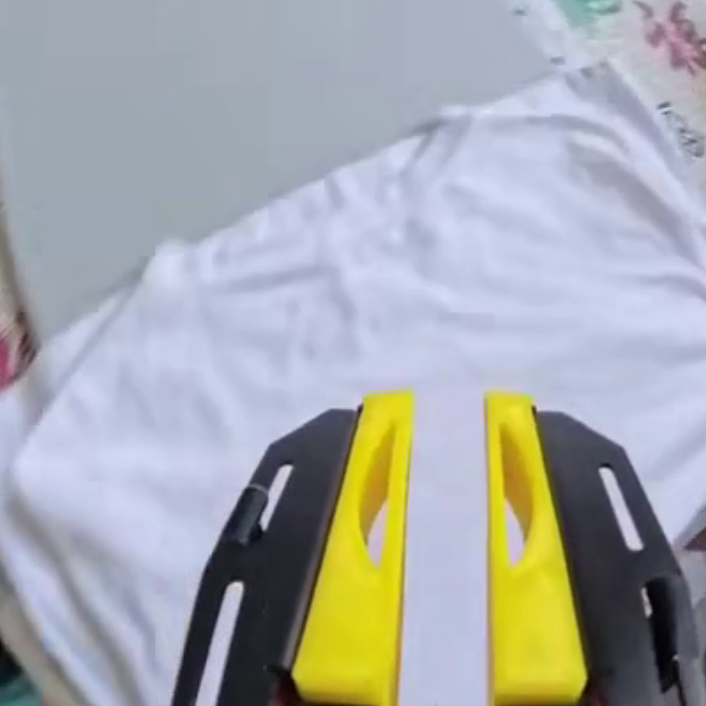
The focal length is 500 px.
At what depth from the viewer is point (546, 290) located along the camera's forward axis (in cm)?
32.0

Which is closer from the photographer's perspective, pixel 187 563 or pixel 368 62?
pixel 187 563

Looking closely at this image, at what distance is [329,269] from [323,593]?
25.6 centimetres

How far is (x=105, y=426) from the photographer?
0.958 feet

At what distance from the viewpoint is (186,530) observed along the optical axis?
277 millimetres

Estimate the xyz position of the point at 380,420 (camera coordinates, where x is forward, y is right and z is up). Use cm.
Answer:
(10.9, 0.6, -1.5)

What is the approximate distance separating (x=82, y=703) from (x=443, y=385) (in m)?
0.336

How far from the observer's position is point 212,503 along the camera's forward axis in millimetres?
281

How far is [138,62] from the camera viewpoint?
336 millimetres

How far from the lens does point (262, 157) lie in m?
0.331

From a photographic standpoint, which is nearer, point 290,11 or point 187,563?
point 187,563

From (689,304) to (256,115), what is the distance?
35.8 centimetres

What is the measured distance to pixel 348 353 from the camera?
0.304 meters

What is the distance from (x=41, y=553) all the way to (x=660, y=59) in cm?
69.3

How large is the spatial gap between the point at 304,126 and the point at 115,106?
146 millimetres

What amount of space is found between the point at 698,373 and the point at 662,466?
8.0 centimetres

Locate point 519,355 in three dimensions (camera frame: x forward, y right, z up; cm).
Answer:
(31.1, 10.9, -0.1)

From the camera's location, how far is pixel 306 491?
0.091 metres

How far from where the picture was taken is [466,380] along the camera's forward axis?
0.307 m

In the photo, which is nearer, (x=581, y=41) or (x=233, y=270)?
(x=233, y=270)

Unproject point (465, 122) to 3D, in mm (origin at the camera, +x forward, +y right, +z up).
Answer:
(341, 78, 173)
